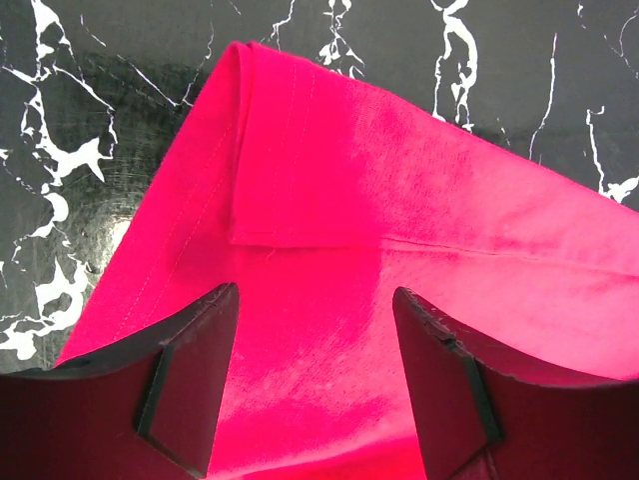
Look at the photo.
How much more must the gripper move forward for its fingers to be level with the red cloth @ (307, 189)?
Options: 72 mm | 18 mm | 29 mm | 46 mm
29 mm
